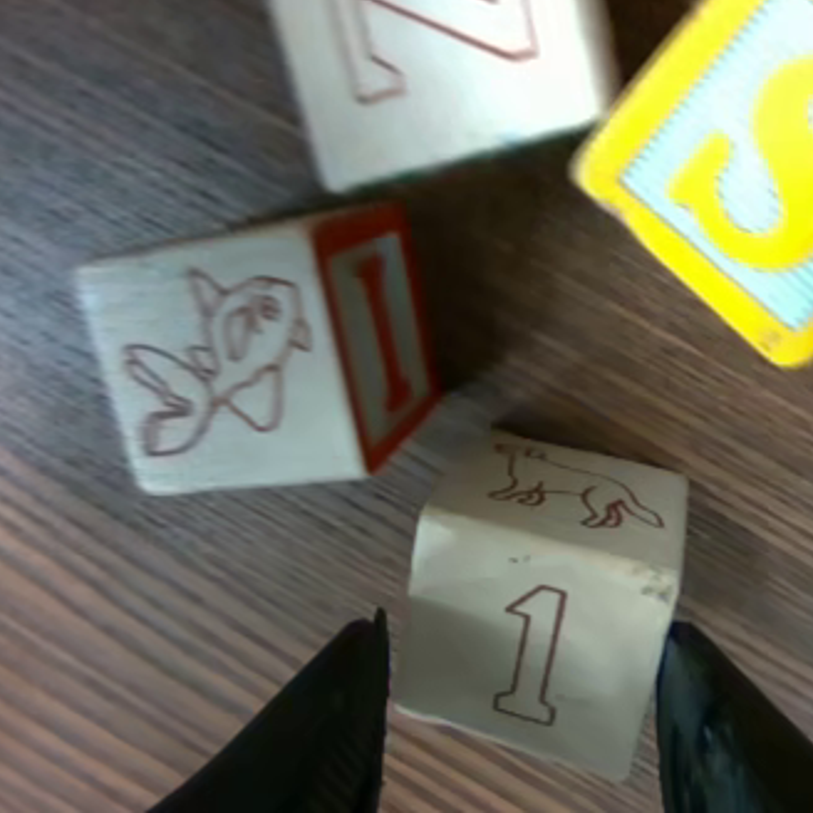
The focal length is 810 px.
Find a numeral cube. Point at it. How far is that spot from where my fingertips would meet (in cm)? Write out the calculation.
Where the fingertips would meet: pixel (521, 660), depth ≈ 9.5 cm
Numeral cube: pixel (549, 541), depth ≈ 9.0 cm
Ahead = object depth - fingertip depth = 9.0 - 9.5 = -0.5 cm
Right of the fingertips ≈ 0.3 cm
Down from the fingertips ≈ -1.5 cm
Total distance = √(ahead² + right² + down²) = √((-0.5)² + 0.3² + (-1.5)²) = 1.6 cm
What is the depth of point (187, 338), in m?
0.089
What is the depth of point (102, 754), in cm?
15.3
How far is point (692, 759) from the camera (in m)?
0.076
